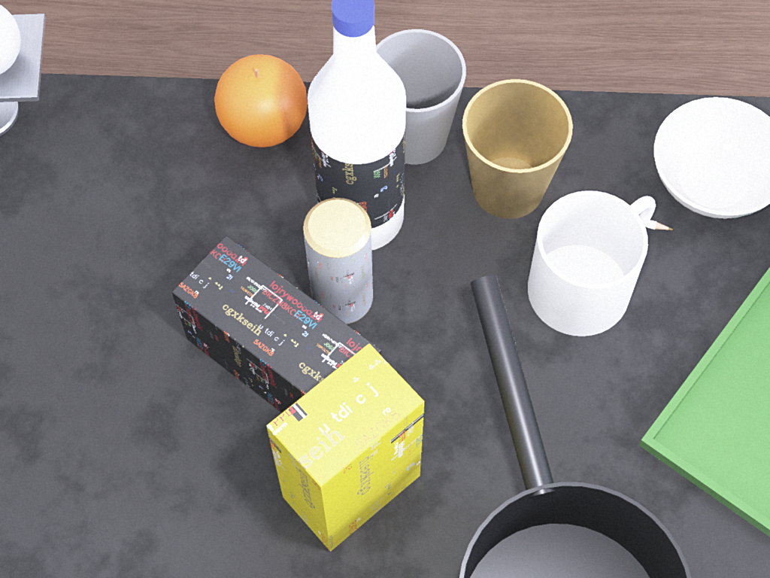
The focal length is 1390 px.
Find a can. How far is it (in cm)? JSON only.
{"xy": [340, 257], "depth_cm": 108.3}
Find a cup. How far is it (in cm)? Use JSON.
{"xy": [425, 87], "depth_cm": 126.1}
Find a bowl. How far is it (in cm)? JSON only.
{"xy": [716, 157], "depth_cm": 126.6}
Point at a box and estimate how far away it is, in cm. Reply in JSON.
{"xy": [262, 326], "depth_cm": 109.5}
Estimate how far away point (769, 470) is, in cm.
113.8
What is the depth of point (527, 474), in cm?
104.3
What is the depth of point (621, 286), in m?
1.120
